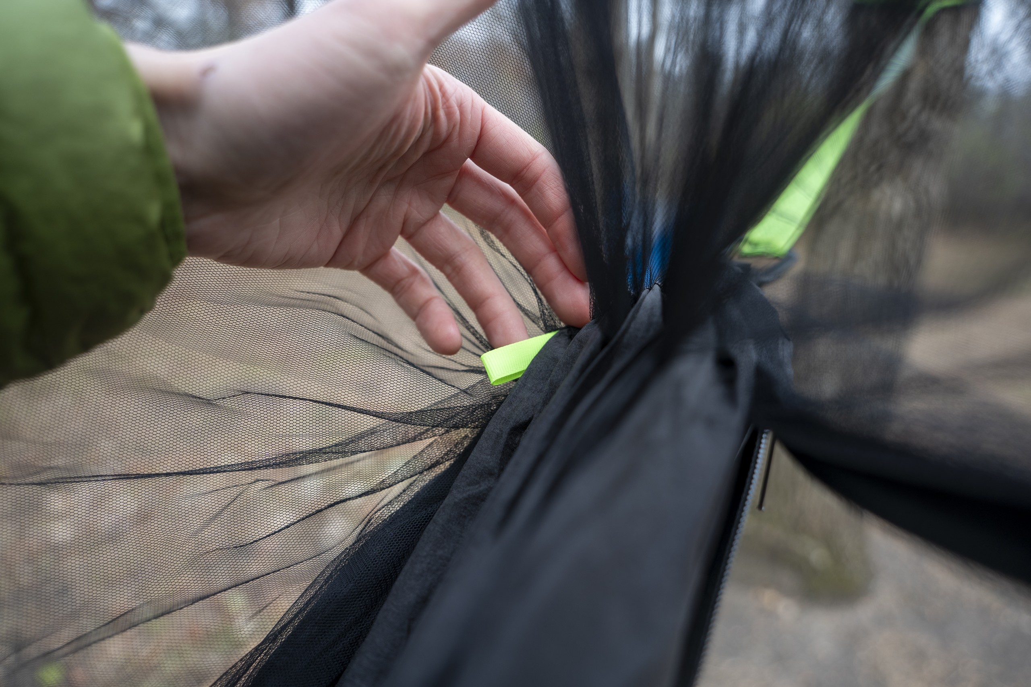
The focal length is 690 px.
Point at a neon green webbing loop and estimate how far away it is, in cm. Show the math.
Pixel: (512, 358)
Opposite edges: (487, 374), (557, 332)
Size in the image = √((557 − 487)² + (374 − 332)²) = 82 px
Real size ≈ 3.0 cm
Depth = focal length × real size ÷ size in the image = 690 × 3.0 ÷ 82 = 25.2 cm
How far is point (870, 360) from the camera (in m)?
0.174
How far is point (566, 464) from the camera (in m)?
0.179
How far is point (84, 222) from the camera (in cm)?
19.2
